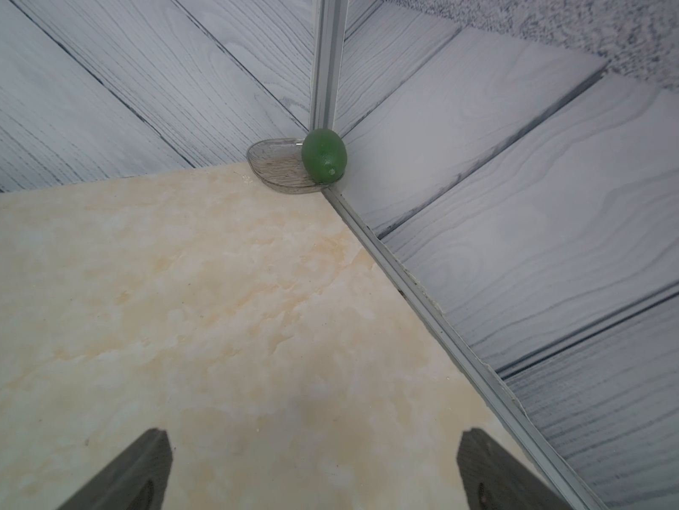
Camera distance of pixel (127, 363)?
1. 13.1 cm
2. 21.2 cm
2

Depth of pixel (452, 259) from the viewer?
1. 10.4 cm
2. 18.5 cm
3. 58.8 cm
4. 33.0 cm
4

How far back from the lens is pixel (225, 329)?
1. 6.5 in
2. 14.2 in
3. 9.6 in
3

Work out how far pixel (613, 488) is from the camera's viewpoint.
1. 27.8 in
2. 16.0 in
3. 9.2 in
3

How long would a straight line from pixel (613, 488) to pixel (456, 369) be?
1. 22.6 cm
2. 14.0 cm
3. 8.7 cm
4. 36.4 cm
2

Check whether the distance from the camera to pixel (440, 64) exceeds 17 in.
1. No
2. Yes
1

